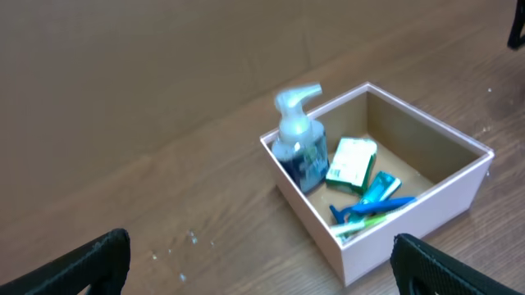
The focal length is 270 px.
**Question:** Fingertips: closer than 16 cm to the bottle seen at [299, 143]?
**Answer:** no

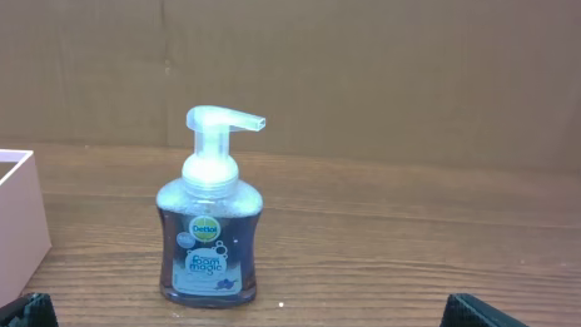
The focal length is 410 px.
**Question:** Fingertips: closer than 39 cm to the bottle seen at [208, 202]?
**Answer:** yes

